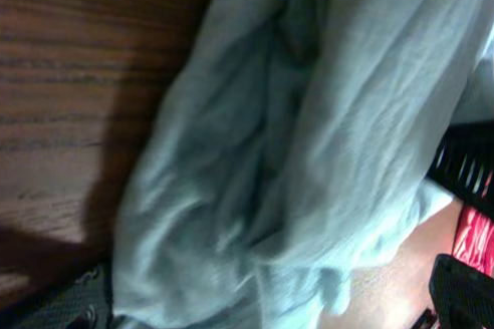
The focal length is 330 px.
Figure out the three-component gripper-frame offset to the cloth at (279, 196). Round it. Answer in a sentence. In the tool frame, the cloth at (279, 196) is offset from the fingertips by 0 cm right, 1 cm up and 2 cm forward.
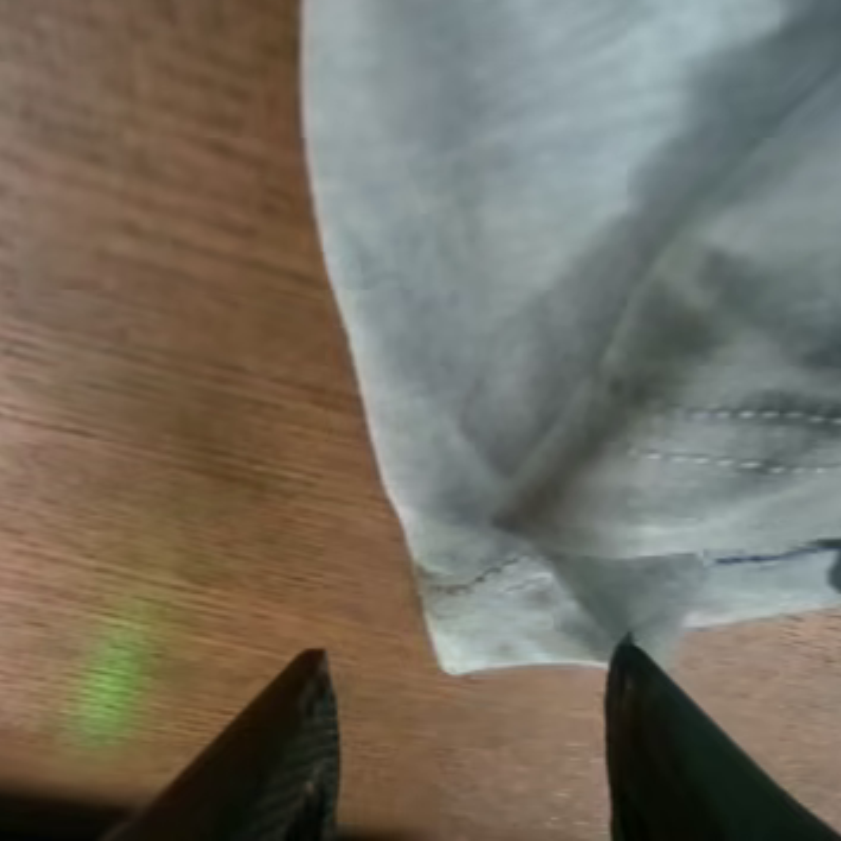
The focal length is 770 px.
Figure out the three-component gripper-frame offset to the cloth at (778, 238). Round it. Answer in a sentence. In the tool frame, the cloth is offset from the fingertips by 3 cm right, 6 cm up and 0 cm back.
